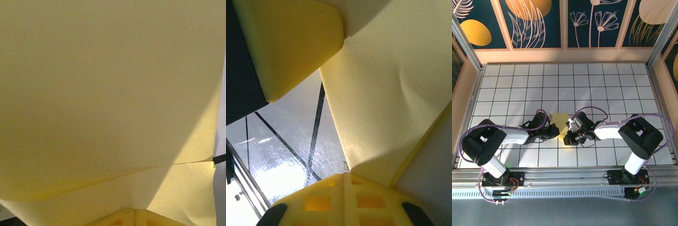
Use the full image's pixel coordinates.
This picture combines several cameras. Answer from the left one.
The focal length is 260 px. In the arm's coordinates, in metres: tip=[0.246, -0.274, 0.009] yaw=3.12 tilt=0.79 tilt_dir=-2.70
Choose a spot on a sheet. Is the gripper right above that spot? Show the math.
Sheet: at (95, 79)
Spot straight below the gripper: (128, 220)
Gap right in the picture ≈ -0.014 m
Gap up in the picture ≈ 0.050 m
Picture right, in the arm's axes = (cos(yaw), sin(yaw)) = (cos(3.12), sin(3.12)) = (-1.000, 0.022)
Picture up, in the arm's axes = (-sin(yaw), cos(yaw)) = (-0.022, -1.000)
Move = gap right × picture right + gap up × picture up = -0.014 × (-1.000, 0.022) + 0.050 × (-0.022, -1.000) = (0.013, -0.050) m
Target = tip + move = (0.246, -0.274) + (0.013, -0.050) = (0.259, -0.324) m
Length of the move = √(0.013² + (-0.050)²) = 0.052 m
Lined up (within 0.02 m)? 0.052 ≥ 0.02, so no
